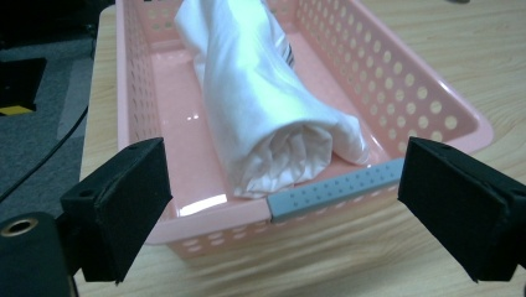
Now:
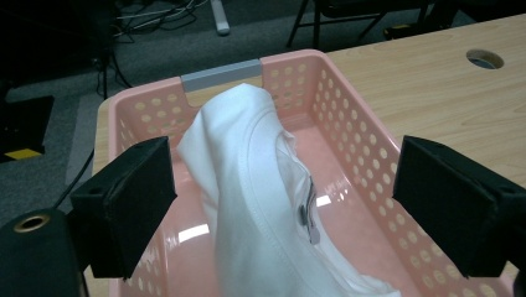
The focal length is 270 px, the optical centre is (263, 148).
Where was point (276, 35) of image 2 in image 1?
hidden
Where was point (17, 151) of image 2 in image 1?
[8, 107]
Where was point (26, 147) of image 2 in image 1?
[17, 104]
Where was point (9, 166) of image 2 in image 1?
[1, 120]
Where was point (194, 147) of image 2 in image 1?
[190, 13]
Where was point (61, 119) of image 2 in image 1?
[53, 80]
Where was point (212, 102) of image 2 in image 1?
out of view
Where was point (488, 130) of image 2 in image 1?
[449, 43]
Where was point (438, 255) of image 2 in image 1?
[390, 88]
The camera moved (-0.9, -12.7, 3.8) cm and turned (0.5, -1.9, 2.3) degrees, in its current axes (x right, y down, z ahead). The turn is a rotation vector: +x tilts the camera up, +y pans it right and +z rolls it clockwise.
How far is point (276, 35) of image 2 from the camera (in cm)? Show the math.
Match in image 1: hidden, so can't triangulate
Depth by eye ≈ 154.9 cm
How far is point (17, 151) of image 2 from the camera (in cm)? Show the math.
Match in image 1: (8, 107)
Lens distortion: small
Without the rotation = (8, 107) rotated by (-0.5, 1.9, -2.3) degrees = (23, 120)
Parallax in y = 120 − 151 = -31 px
Pixels from centre = 120 − 148 = -28 px
Depth = (focal length × move down − pixels from centre × move ahead) ÷ parallax = (270 × (-12.7) − (-28) × 3.8) ÷ (-31) = (-3429 − (-106.4)) ÷ (-31) = -3322.6 ÷ (-31) = 107.2 cm
